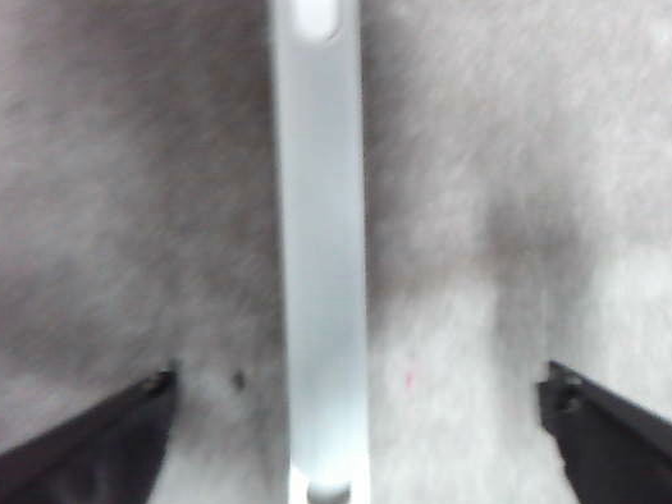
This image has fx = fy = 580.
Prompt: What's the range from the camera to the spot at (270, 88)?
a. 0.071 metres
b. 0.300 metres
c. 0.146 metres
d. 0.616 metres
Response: c

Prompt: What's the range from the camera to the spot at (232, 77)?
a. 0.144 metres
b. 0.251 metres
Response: a

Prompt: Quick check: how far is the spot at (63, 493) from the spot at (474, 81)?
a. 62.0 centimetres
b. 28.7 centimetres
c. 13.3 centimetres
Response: c

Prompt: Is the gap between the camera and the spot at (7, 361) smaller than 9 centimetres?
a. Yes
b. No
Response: b

